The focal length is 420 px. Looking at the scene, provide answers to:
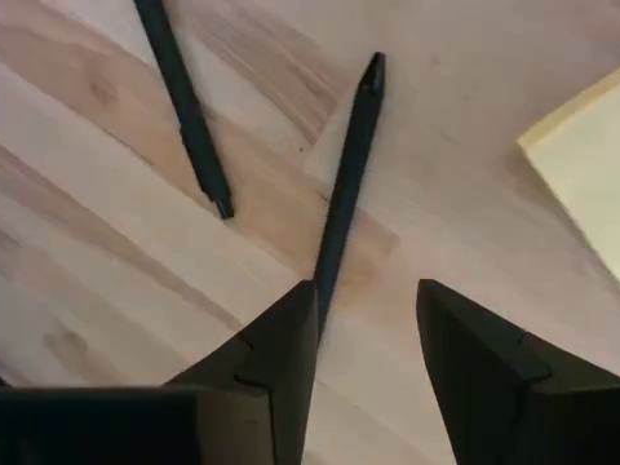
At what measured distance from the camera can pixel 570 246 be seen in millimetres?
139

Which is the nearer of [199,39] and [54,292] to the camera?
[199,39]

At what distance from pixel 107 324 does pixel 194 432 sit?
255 mm

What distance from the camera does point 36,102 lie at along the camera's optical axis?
0.708 feet

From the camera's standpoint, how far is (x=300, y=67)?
156 mm

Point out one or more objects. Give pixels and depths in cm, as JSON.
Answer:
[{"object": "thin dark pen", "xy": [346, 169], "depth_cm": 15.8}]

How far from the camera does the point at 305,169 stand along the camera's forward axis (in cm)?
17.0

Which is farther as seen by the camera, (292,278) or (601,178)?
(292,278)

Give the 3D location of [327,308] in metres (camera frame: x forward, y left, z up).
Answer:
(0.188, -0.008, -0.034)

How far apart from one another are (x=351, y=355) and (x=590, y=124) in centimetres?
13.3

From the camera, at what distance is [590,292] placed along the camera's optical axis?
141 mm

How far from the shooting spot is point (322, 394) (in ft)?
0.690

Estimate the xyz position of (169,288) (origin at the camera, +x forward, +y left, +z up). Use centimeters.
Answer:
(22.6, 7.3, -3.0)

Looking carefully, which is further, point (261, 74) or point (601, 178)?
point (261, 74)

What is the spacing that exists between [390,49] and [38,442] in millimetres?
141

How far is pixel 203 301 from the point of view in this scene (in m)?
0.220

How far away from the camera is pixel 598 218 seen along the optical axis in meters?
0.130

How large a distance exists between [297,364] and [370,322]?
0.114 metres
